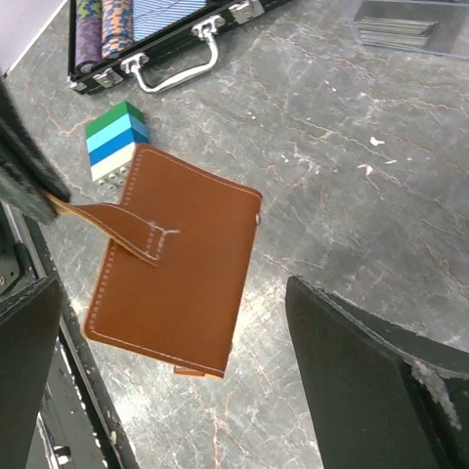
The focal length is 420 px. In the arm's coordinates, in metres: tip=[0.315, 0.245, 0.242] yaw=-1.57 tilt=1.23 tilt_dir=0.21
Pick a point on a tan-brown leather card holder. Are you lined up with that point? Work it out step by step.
Tan-brown leather card holder: pixel (180, 225)
Going straight down, the gripper lands at: (321, 326)
Gap right in the picture ≈ -0.027 m
Gap up in the picture ≈ 0.040 m
Picture right, in the arm's axes = (cos(yaw), sin(yaw)) = (cos(-1.57), sin(-1.57)) = (0.001, -1.000)
Picture up, in the arm's axes = (-sin(yaw), cos(yaw)) = (1.000, 0.001)
Move = gap right × picture right + gap up × picture up = -0.027 × (0.001, -1.000) + 0.040 × (1.000, 0.001) = (0.040, 0.027) m
New position = tip + move = (0.315, 0.245) + (0.040, 0.027) = (0.355, 0.272) m
Distance to move = √(0.040² + 0.027²) = 0.048 m
Lined up (within 0.02 m)? 0.048 ≥ 0.02, so no
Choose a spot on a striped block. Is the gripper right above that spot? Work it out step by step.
Striped block: pixel (116, 131)
Going straight down, the gripper lands at: (321, 326)
Gap right in the picture ≈ -0.196 m
Gap up in the picture ≈ 0.219 m
Picture right, in the arm's axes = (cos(yaw), sin(yaw)) = (cos(-1.57), sin(-1.57)) = (0.001, -1.000)
Picture up, in the arm's axes = (-sin(yaw), cos(yaw)) = (1.000, 0.001)
Move = gap right × picture right + gap up × picture up = -0.196 × (0.001, -1.000) + 0.219 × (1.000, 0.001) = (0.219, 0.196) m
New position = tip + move = (0.315, 0.245) + (0.219, 0.196) = (0.534, 0.441) m
Distance to move = √(0.219² + 0.196²) = 0.294 m
Lined up (within 0.02 m)? 0.294 ≥ 0.02, so no
